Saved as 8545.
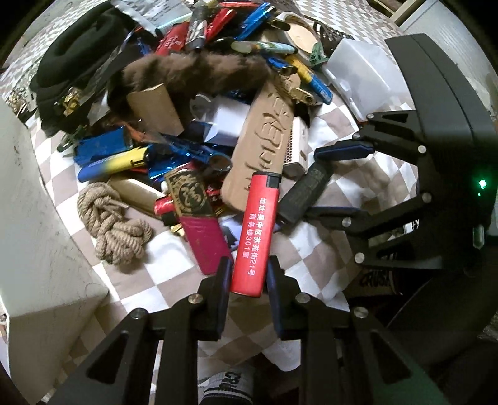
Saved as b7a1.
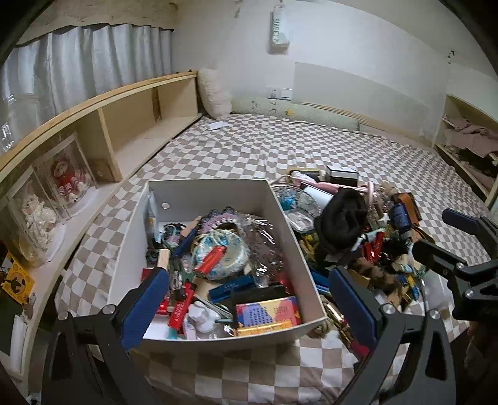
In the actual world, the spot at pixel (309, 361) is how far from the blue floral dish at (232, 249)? Looks like 23.4 centimeters.
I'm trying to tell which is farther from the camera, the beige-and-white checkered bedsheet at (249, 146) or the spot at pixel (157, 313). The beige-and-white checkered bedsheet at (249, 146) is farther.
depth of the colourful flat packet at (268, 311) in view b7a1 Somewhere near 24.0 centimeters.
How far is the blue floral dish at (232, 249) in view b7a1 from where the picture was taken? The camera is 31.5 centimeters from the blue floral dish at (232, 249) in view b7a1.
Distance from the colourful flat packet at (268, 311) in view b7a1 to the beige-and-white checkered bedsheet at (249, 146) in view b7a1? 67.2 centimeters or so.
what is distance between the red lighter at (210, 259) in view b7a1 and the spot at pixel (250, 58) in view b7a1 Just about 131.7 centimeters.
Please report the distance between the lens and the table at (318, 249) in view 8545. Close to 12.8 centimeters.
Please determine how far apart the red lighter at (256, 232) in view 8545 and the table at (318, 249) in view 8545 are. I get 5.5 centimeters.
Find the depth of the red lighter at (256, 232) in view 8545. Depth: 10.2 centimeters.
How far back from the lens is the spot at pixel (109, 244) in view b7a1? Roughly 36.0 centimeters.
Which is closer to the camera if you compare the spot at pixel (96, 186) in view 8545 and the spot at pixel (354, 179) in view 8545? I'd say the spot at pixel (96, 186) in view 8545.
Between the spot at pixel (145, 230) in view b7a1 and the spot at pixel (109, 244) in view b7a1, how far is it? Best guess: 12.9 centimeters.
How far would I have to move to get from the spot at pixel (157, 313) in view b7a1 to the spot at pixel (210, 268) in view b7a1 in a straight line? About 11.8 centimeters.
